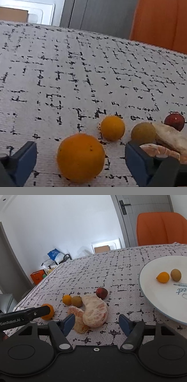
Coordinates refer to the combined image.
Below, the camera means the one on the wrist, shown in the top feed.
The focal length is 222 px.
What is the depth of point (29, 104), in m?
0.231
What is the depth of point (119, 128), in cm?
21.3
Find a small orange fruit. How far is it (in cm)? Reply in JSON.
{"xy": [112, 127], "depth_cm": 21.3}
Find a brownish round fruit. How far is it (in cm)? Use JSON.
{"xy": [143, 131], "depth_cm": 21.3}
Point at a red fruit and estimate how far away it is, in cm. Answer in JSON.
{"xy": [174, 121], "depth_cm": 24.2}
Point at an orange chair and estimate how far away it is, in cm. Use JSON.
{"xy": [177, 22], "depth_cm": 80.3}
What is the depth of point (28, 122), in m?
0.210
